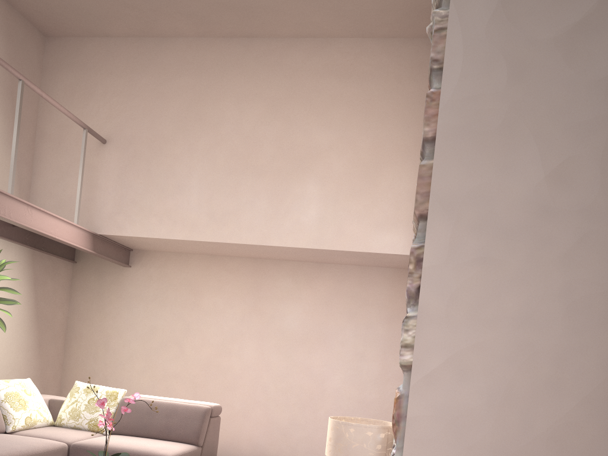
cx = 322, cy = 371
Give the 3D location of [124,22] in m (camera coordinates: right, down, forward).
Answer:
(-1.93, -3.41, 5.25)

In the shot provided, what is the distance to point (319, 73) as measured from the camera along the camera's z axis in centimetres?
517

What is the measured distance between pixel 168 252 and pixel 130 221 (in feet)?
2.33

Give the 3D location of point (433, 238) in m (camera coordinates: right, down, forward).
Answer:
(0.11, -0.13, 0.52)

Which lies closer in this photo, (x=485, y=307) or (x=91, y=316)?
(x=485, y=307)

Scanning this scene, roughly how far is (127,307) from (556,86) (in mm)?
6229

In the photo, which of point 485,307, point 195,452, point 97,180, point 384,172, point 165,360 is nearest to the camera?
point 485,307

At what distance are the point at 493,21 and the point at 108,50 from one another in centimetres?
628

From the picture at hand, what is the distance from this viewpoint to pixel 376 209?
507cm

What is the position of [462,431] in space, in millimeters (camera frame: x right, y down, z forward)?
(133, 57, 511)

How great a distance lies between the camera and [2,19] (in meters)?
5.07

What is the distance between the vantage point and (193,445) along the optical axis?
4296 mm

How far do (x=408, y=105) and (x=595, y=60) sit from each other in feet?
16.6

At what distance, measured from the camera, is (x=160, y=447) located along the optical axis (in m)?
3.98

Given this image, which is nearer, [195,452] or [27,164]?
[195,452]

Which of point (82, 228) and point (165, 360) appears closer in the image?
point (82, 228)

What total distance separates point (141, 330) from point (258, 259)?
1585 millimetres

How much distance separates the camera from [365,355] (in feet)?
18.9

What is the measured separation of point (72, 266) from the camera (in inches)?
248

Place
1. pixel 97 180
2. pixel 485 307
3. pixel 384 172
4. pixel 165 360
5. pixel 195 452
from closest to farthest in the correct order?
pixel 485 307
pixel 195 452
pixel 384 172
pixel 97 180
pixel 165 360

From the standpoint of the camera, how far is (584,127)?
1.62 ft

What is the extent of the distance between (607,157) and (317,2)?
5.17 metres

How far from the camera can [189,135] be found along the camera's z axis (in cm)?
538
